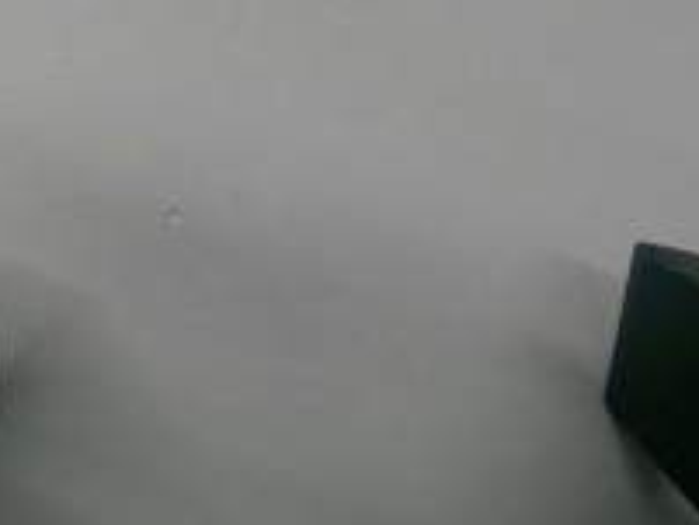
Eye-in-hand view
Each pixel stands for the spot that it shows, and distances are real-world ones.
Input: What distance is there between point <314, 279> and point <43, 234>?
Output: 41 mm
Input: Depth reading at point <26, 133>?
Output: 113 mm
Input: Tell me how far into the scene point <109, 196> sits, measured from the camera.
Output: 111 mm
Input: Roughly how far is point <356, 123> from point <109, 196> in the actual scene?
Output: 42 mm
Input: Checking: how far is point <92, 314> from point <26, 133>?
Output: 33 mm
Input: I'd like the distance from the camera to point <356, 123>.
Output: 124 mm
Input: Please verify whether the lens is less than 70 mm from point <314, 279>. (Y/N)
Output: N
